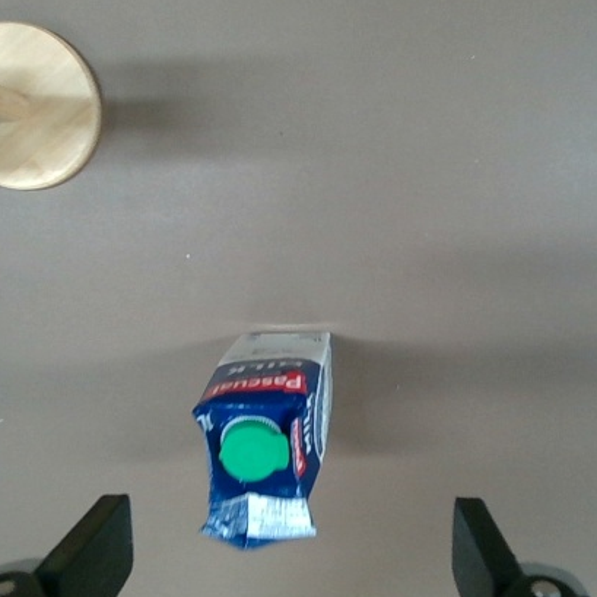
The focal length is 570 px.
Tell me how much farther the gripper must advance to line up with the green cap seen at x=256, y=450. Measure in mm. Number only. 129
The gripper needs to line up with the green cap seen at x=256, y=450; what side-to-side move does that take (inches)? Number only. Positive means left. 1.1
